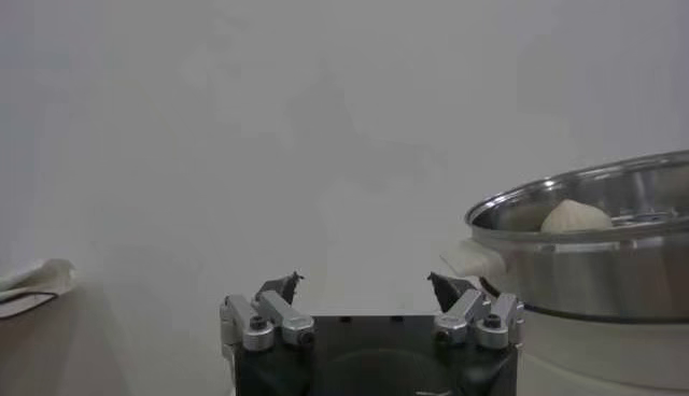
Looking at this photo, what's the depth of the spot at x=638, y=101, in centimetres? 66.8 centimetres
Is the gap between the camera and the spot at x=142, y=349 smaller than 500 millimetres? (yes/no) no
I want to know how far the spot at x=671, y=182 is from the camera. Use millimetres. 411 millimetres
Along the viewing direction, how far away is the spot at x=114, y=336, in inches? 25.9 inches
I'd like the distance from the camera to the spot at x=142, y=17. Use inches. 23.5 inches
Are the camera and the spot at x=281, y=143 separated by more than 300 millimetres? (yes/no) yes
